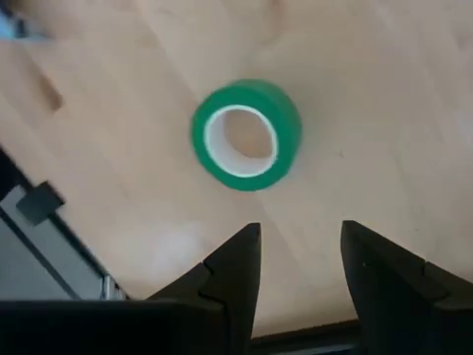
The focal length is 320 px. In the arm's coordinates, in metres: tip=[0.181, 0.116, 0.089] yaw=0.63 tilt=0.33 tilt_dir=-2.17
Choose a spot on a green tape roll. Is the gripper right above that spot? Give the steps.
Green tape roll: pixel (247, 135)
Spot straight below the gripper: (336, 140)
Error right in the image ≈ -0.057 m
Error up in the image ≈ -0.002 m
Image right, in the arm's axes = (cos(yaw), sin(yaw)) = (cos(0.63), sin(0.63)) = (0.808, 0.589)
Image up, in the arm's axes = (-sin(yaw), cos(yaw)) = (-0.589, 0.808)
Move = error right × image right + error up × image up = -0.057 × (0.808, 0.589) + (-0.002) × (-0.589, 0.808) = (-0.045, -0.035) m
Goal = tip + move = (0.181, 0.116) + (-0.045, -0.035) = (0.136, 0.081) m
Distance to move = √((-0.045)² + (-0.035)²) = 0.057 m
Lined up (within 0.02 m)? 0.057 ≥ 0.02, so no
